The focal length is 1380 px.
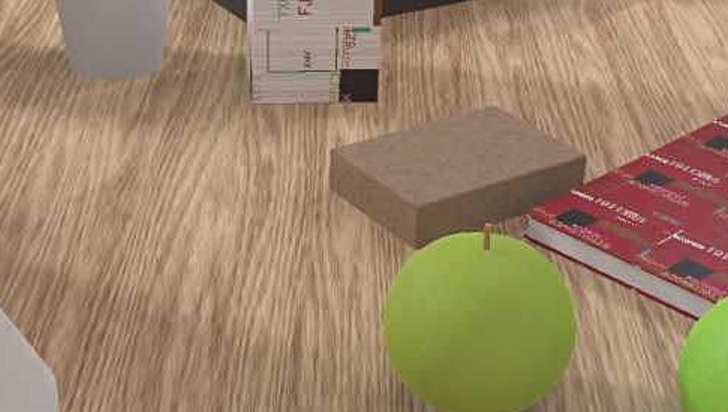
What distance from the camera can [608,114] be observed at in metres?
0.80

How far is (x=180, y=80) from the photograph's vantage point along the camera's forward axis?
82.3 centimetres

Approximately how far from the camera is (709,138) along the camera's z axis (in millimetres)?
746

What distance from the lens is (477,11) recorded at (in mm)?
946

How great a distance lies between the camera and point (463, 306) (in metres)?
0.50
